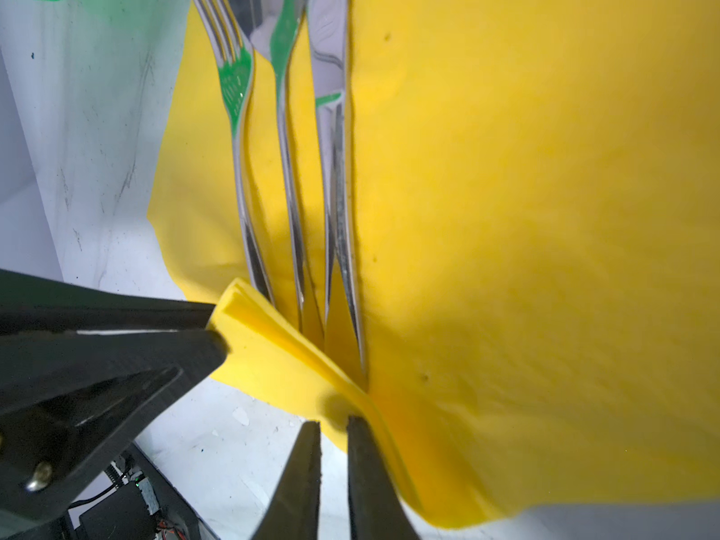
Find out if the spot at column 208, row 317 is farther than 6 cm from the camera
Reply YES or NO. YES
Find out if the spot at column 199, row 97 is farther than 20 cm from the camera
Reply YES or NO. NO
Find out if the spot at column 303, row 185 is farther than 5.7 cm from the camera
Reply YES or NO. YES
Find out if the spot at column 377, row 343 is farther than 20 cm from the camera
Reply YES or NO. NO
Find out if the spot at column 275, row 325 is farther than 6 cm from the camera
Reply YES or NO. YES
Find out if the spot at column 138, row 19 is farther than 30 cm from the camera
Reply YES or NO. NO
